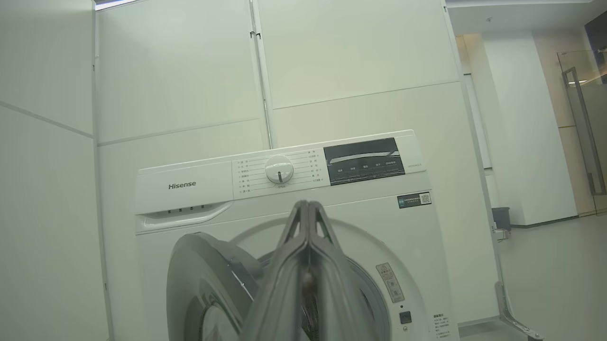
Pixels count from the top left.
The washer at [426, 246] and pixel [378, 248] sit about 0.090 m from each other.
The distance from the camera to pixel [149, 238] comes out to 0.433 m.
Pixel [157, 23] is farther from the camera than the washer at [426, 246] by 0.541 m.
For pixel [387, 219] versus pixel [243, 68], the deeper object is pixel [243, 68].
